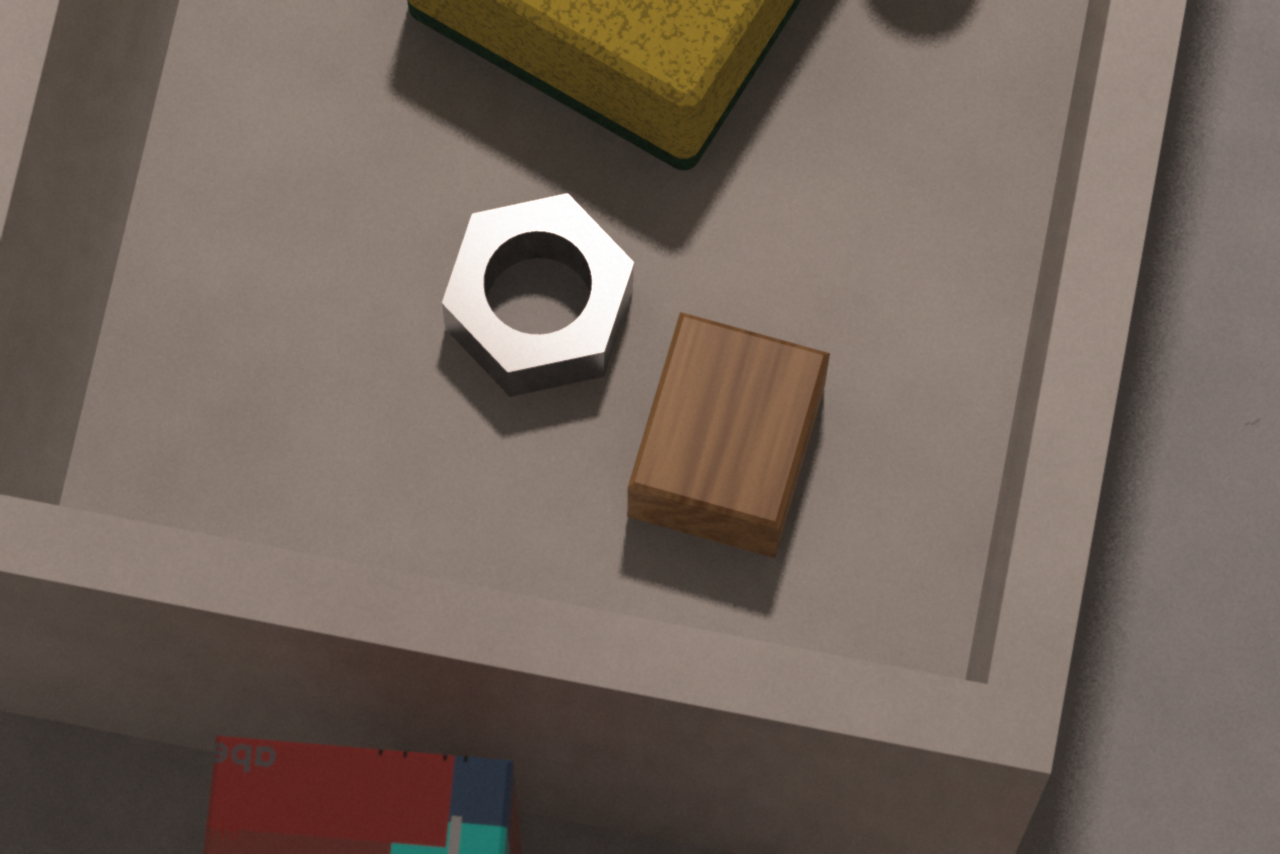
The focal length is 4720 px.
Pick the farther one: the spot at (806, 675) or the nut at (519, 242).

I'd go with the nut at (519, 242).

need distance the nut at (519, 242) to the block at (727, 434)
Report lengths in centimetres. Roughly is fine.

Best guess: 6 cm.

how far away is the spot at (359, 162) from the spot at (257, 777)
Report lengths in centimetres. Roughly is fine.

Estimated: 24 cm.

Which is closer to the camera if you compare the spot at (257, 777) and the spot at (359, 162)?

I'd say the spot at (257, 777).

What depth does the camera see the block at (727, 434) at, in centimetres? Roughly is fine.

About 88 cm.

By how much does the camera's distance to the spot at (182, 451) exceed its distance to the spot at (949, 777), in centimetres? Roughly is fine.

Roughly 12 cm.

